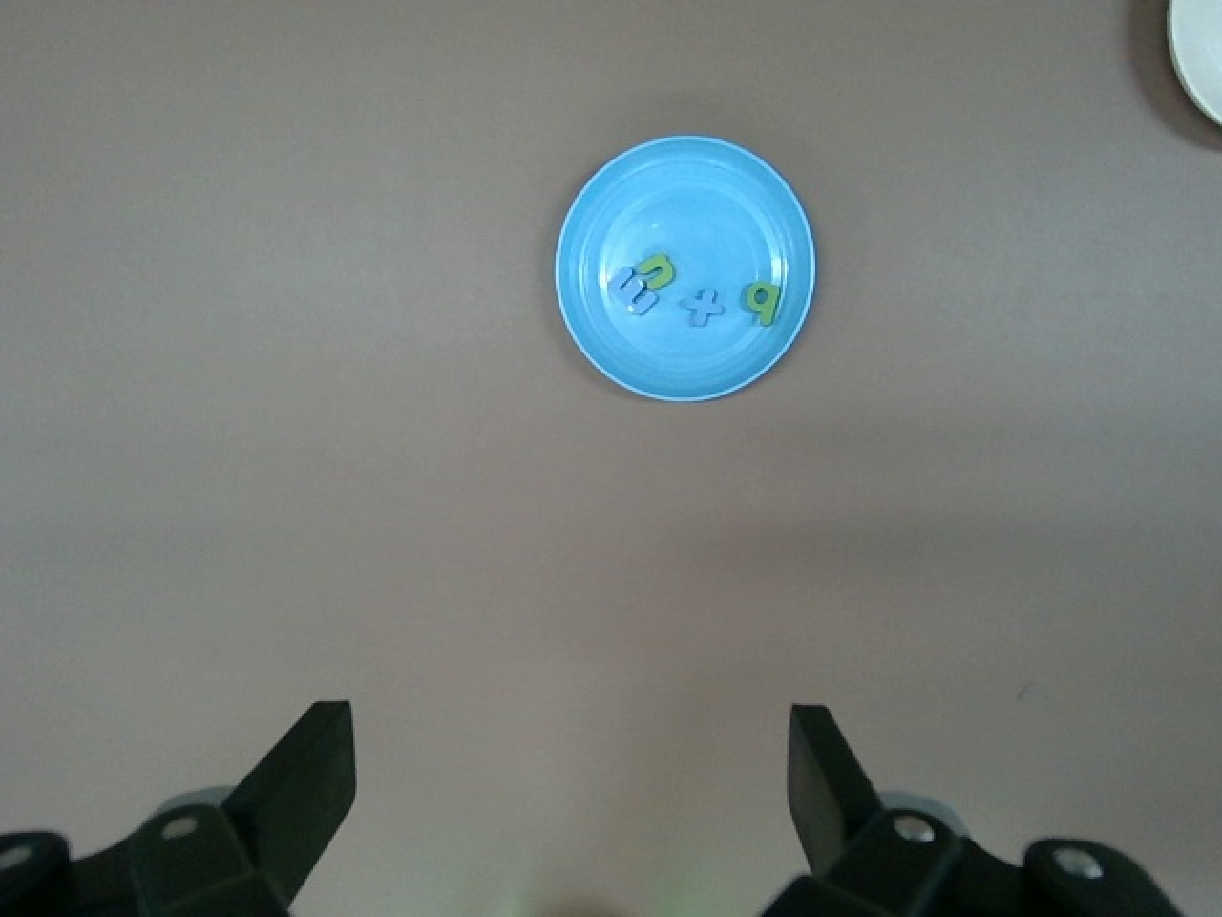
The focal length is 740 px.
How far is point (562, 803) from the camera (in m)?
0.68
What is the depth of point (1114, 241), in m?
0.58
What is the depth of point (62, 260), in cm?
60.4
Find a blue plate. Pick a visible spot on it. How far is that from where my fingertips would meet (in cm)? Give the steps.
Where the fingertips would meet: pixel (570, 746), depth ≈ 16.4 cm
Blue plate: pixel (684, 253), depth ≈ 58.3 cm
Ahead = object depth − fingertip depth = 58.3 − 16.4 = 41.9 cm
Right of the fingertips ≈ 6.3 cm
Down from the fingertips ≈ -23.1 cm
Distance = √(ahead² + right² + down²) = √(41.9² + 6.3² + (-23.1)²) = 48.3 cm
